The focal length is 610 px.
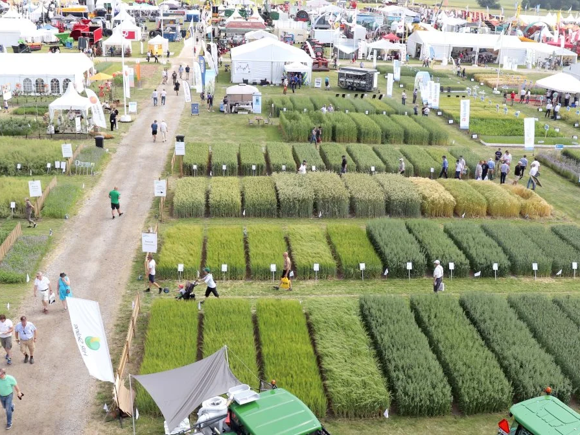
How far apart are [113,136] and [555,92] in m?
35.7

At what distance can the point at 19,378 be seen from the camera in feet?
48.4

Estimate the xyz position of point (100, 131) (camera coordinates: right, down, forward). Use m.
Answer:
(-11.35, -5.17, 36.49)

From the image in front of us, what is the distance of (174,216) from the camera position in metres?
25.0

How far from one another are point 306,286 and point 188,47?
61057mm

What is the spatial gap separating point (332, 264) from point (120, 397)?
9134 mm

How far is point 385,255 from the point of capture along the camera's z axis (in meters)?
21.0

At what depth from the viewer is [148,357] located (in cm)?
1470

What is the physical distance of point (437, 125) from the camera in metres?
38.1

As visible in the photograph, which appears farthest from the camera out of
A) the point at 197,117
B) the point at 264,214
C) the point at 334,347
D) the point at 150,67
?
the point at 150,67

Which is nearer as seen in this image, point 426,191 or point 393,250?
point 393,250

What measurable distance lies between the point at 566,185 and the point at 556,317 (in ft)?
52.4

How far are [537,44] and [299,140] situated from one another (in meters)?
46.1

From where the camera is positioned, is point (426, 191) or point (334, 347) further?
point (426, 191)

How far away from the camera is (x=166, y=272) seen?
19.9 meters

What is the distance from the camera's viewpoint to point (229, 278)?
20166 millimetres

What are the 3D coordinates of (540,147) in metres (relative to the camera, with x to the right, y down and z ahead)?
(15.40, -4.30, 37.24)

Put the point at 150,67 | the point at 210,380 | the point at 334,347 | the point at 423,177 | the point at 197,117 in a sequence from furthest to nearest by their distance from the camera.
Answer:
1. the point at 150,67
2. the point at 197,117
3. the point at 423,177
4. the point at 334,347
5. the point at 210,380

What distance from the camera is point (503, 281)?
20.9m

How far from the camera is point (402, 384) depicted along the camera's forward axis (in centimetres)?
1403

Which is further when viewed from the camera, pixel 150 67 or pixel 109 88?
pixel 150 67

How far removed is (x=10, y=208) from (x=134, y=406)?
45.3 feet

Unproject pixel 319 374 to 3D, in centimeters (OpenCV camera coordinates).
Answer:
(69, 373, 1443)
